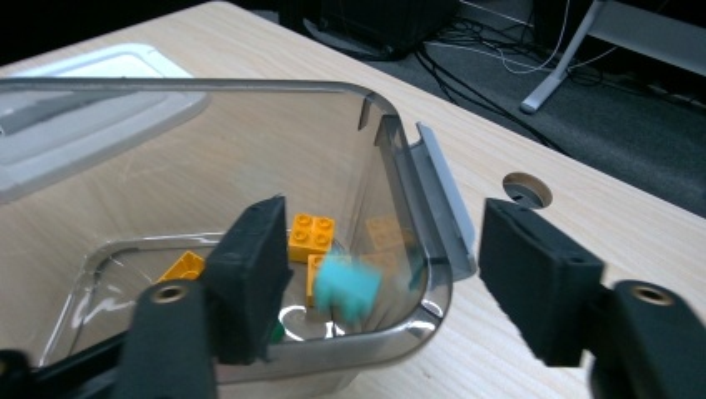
What depth would a depth sensor at the camera report for the spot at 62,256?
(A) 25.5 centimetres
(B) 5.9 centimetres
(C) 2.9 centimetres
(D) 12.3 centimetres
A
What's the z-distance of the spot at 50,148 from the camera?
(A) 78.9 centimetres
(B) 41.3 centimetres
(C) 150.6 centimetres
(D) 21.6 centimetres
D
How much farther off is the spot at 482,64 than the spot at 70,246?
(A) 158.5 centimetres
(B) 93.5 centimetres
A
So how far away from us is the spot at 182,50 in this picture?
(A) 98.0 centimetres
(B) 10.9 centimetres
(C) 22.7 centimetres
(D) 47.2 centimetres
D
Please determine whether the spot at 470,271 is closer to the camera than the spot at 576,323.
(A) Yes
(B) No
B
What's the as-the-crow-flies distance from the spot at 50,148 to the spot at 70,246?
(A) 13.6 centimetres
(B) 38.7 centimetres
(C) 8.1 centimetres
(D) 23.0 centimetres
C
